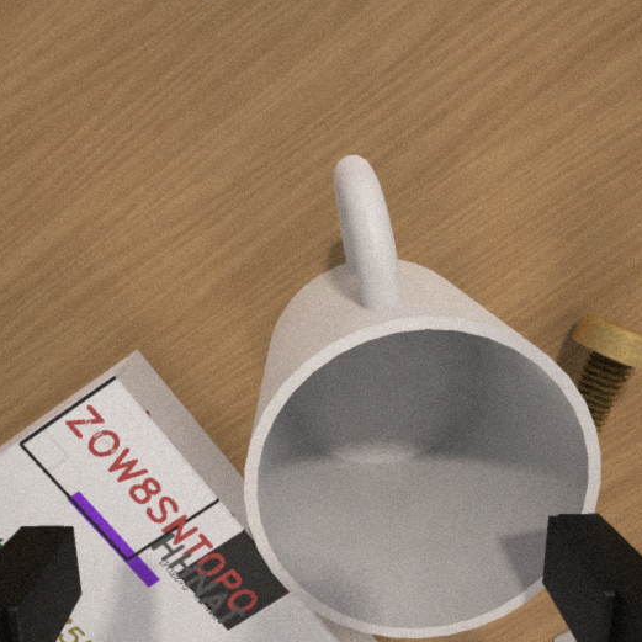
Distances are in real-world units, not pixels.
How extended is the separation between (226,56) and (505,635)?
26.6 cm

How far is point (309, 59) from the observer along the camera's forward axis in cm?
19.3

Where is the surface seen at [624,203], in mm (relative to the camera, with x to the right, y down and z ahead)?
(111, -43, 208)

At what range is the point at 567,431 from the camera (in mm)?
144

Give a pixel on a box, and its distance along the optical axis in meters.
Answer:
[149,534], 0.204 meters

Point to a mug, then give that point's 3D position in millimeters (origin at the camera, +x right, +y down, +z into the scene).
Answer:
(408, 442), at (35, 48, 226)

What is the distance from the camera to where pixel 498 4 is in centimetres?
19.0

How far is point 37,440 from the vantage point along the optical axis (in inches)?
7.62

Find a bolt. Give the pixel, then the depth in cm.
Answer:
[611, 366], 20.3 cm

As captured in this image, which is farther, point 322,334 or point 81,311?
point 81,311

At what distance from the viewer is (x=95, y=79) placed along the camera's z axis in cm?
19.2

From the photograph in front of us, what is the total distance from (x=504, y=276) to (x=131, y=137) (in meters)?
0.14

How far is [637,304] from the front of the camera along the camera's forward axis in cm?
21.8

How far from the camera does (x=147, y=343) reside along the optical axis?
21.6 centimetres

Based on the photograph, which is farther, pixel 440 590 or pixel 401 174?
pixel 401 174

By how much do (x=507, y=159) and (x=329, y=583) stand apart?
0.15 m

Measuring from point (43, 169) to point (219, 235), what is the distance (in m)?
0.07

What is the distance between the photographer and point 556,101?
0.20 m

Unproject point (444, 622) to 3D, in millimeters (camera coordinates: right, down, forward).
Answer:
(32, 78, 146)

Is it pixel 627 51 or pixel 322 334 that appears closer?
pixel 322 334
